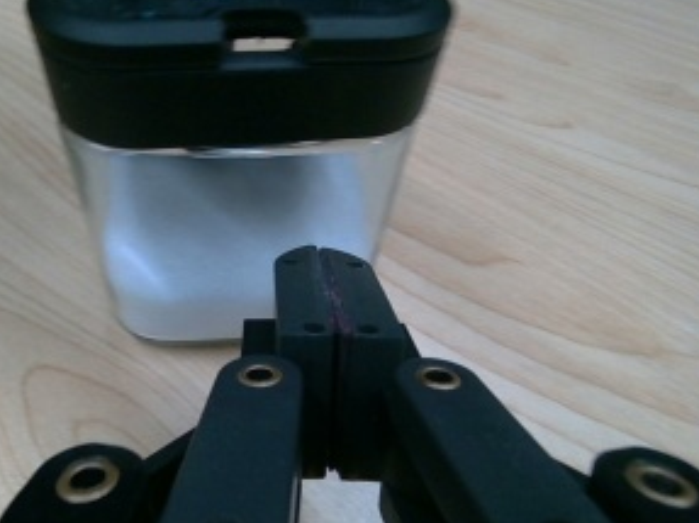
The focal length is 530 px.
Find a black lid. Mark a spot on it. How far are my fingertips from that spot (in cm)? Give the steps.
Where the fingertips would meet: pixel (315, 315), depth ~ 11.2 cm
Black lid: pixel (159, 86), depth ~ 8.2 cm
Forward = object depth - fingertip depth = 8.2 - 11.2 = -3.0 cm
Right of the fingertips ~ -2.7 cm
Down from the fingertips ~ -3.8 cm
Total distance = sqrt(forward**2 + right**2 + down**2) = sqrt((-3.0)**2 + (-2.7)**2 + (-3.8)**2) = 5.5 cm
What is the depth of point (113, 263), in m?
0.125
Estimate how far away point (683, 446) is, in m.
0.132
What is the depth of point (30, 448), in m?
0.123
